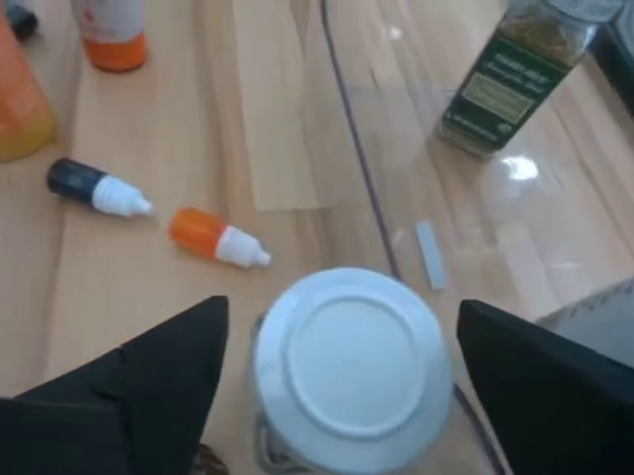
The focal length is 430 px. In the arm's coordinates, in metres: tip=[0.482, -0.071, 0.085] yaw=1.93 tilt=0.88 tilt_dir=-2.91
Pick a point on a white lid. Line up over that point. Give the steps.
White lid: pixel (349, 346)
Going straight down, the gripper lands at: (353, 312)
Offset right in the picture ≈ -0.004 m
Offset up in the picture ≈ -0.011 m
Picture right, in the arm's axes = (cos(yaw), sin(yaw)) = (cos(1.93), sin(1.93)) = (-0.352, 0.936)
Picture up, in the arm's axes = (-sin(yaw), cos(yaw)) = (-0.936, -0.352)
Move = offset right * picture right + offset up * picture up = -0.004 * (-0.352, 0.936) + (-0.011) * (-0.936, -0.352) = (0.012, 0.000) m
New position = tip + move = (0.482, -0.071) + (0.012, 0.000) = (0.494, -0.071) m
Distance to move = sqrt(0.012^2 + 0.000^2) = 0.012 m
Already lined up (within 0.02 m)? 0.012 < 0.02, so yes
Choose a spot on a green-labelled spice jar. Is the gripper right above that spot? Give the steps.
Green-labelled spice jar: pixel (514, 73)
Going straight down, the gripper lands at: (353, 312)
Offset right in the picture ≈ 0.097 m
Offset up in the picture ≈ 0.143 m
Picture right, in the arm's axes = (cos(yaw), sin(yaw)) = (cos(1.93), sin(1.93)) = (-0.352, 0.936)
Picture up, in the arm's axes = (-sin(yaw), cos(yaw)) = (-0.936, -0.352)
Move = offset right * picture right + offset up * picture up = 0.097 * (-0.352, 0.936) + 0.143 * (-0.936, -0.352) = (-0.168, 0.040) m
New position = tip + move = (0.482, -0.071) + (-0.168, 0.040) = (0.314, -0.031) m
Distance to move = sqrt((-0.168)^2 + 0.040^2) = 0.173 m
Lined up (within 0.02 m)? 0.173 >= 0.02, so no
